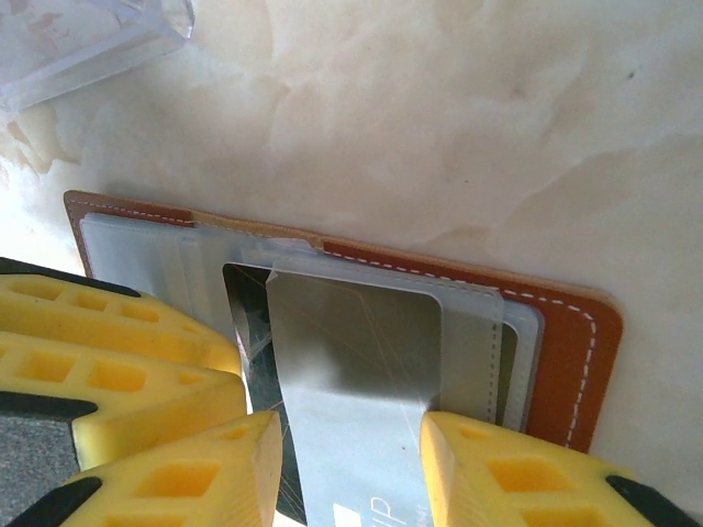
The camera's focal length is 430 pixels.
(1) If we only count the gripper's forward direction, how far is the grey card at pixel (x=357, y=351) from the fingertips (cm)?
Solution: Looks like 1.0 cm.
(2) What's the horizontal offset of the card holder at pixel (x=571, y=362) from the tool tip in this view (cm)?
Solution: Just about 3.8 cm right.
